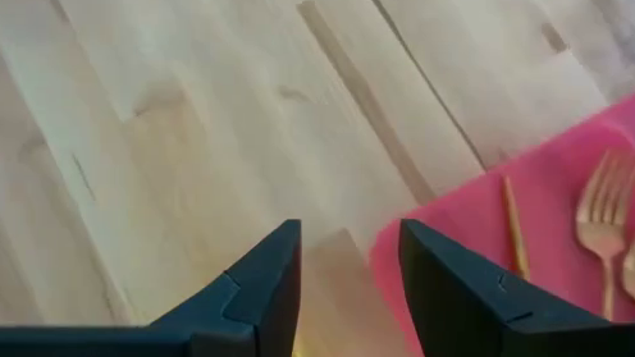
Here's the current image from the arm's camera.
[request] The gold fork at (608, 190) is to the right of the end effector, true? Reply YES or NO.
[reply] YES
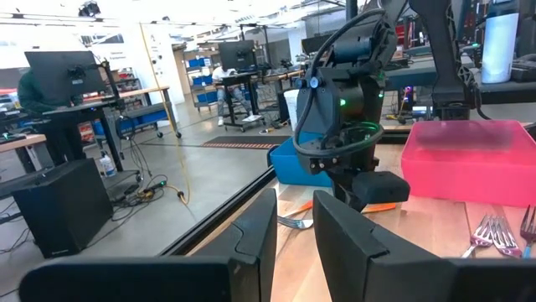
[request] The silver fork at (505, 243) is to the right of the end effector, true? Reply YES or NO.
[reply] YES
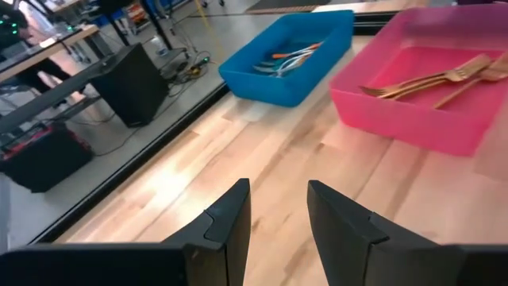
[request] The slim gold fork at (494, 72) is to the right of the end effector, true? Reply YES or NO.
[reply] YES
